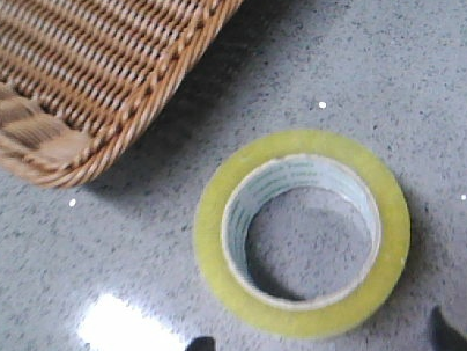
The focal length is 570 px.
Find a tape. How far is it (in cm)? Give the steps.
Position in the image: (284, 161)
Edge pixels: (207, 185), (397, 280)
Span in the image = √((397 − 207)² + (280 − 185)²) = 212 px
Actual span ≈ 11.0 cm
Distance = focal length × actual span / span in the image = 570 × 11.0 / 212 = 29.6 cm
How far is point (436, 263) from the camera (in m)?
0.328
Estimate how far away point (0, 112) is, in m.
0.318
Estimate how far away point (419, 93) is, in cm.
35.5
